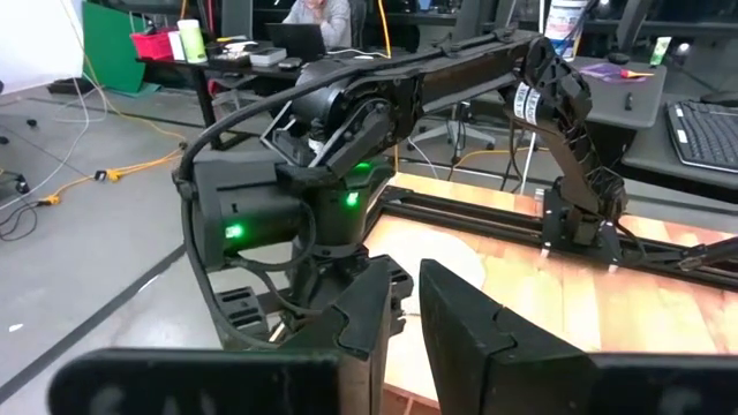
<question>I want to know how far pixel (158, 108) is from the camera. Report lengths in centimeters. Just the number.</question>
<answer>361.3</answer>
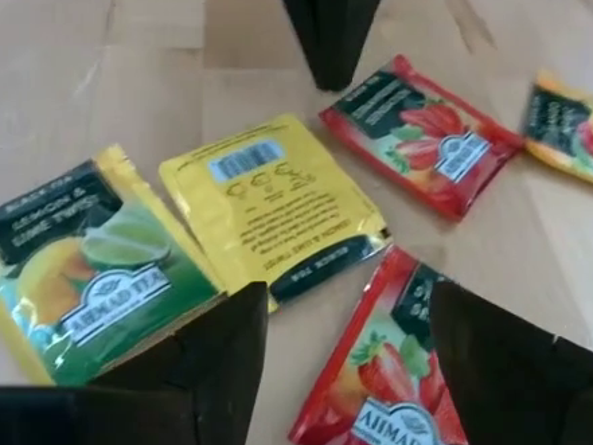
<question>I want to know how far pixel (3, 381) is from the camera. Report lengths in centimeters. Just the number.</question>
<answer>13.4</answer>
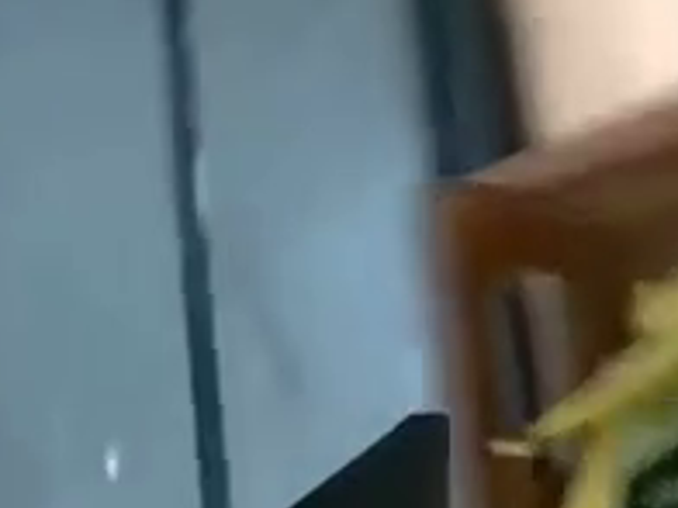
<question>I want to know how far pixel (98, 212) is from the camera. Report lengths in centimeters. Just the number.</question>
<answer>192.1</answer>
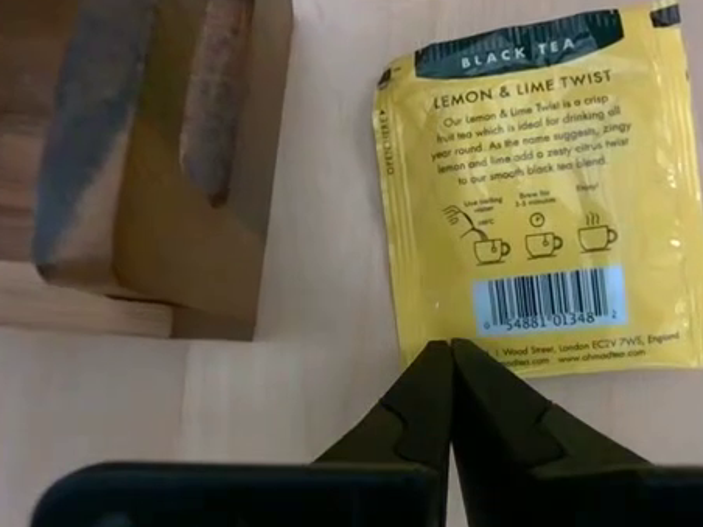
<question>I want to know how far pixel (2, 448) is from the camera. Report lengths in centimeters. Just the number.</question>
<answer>10.4</answer>
